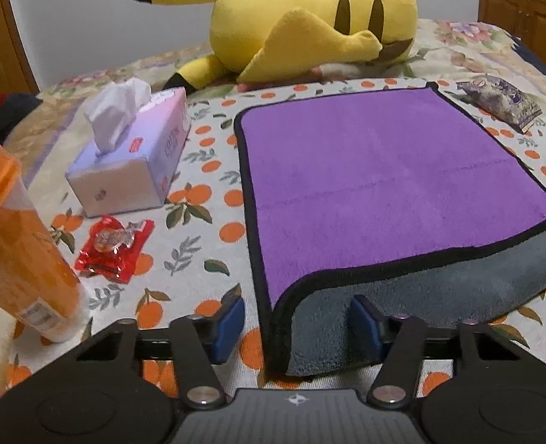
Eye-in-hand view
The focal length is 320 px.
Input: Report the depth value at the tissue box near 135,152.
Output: 24.1 centimetres
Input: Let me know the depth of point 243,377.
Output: 16.0 centimetres
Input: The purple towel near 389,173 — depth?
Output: 26.4 centimetres
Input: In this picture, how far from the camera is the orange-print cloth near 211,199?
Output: 27.1 centimetres
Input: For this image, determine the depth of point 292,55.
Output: 41.7 centimetres
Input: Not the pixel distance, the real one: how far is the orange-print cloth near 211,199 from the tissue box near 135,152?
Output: 7.8 centimetres
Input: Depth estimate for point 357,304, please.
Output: 13.3 centimetres
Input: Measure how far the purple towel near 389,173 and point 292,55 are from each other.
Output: 26.6 centimetres
